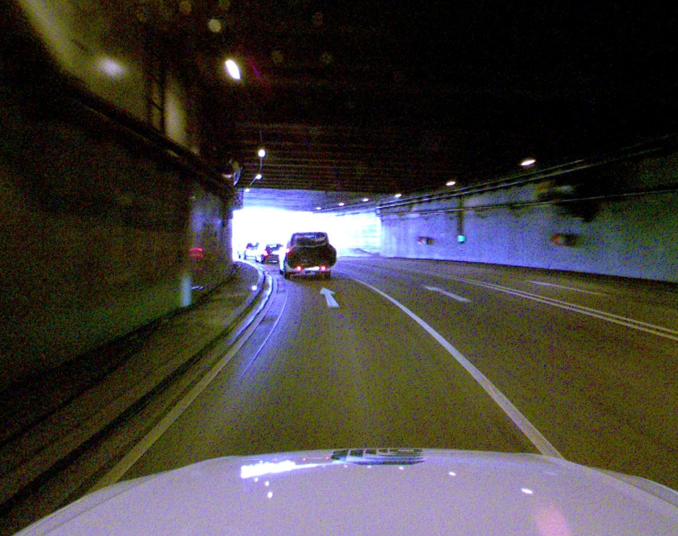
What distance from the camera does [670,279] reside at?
52.9 feet

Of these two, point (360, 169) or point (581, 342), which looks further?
point (360, 169)

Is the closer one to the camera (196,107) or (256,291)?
(196,107)

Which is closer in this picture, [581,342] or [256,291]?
[581,342]

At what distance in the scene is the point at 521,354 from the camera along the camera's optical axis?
7184 millimetres

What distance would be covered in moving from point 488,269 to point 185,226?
15.9 m

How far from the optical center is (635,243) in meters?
17.8

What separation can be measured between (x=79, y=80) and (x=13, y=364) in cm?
346

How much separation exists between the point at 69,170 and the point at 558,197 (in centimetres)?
1942

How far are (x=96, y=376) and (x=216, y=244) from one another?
10805 millimetres

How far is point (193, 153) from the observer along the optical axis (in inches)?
510

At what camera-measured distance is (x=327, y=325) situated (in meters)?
10.3

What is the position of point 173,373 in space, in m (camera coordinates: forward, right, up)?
(6.65, -1.88, -1.19)

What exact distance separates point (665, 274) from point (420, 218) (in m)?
23.7

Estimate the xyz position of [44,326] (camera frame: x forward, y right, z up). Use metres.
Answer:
(6.41, -3.21, -0.63)

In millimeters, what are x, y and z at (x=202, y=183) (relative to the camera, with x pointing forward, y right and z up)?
(13301, -3174, 1961)

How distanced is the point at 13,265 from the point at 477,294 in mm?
11023

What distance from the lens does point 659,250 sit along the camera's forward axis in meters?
16.5

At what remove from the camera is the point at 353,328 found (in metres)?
9.66

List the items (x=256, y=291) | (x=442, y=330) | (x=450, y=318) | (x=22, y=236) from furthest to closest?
1. (x=256, y=291)
2. (x=450, y=318)
3. (x=442, y=330)
4. (x=22, y=236)

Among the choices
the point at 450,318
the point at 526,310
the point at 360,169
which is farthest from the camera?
the point at 360,169

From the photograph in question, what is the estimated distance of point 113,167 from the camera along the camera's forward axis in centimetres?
808

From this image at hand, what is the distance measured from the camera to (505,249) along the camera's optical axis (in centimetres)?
2809
